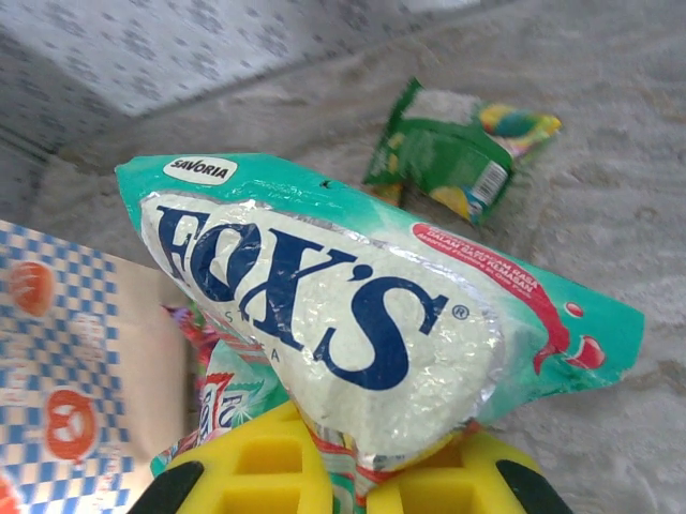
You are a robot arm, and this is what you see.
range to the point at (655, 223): 33 cm
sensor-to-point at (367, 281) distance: 7 cm
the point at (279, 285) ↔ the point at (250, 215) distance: 2 cm
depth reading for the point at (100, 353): 35 cm
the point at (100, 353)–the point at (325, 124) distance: 34 cm
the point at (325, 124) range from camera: 51 cm
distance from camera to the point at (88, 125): 73 cm
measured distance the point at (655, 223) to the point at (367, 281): 35 cm
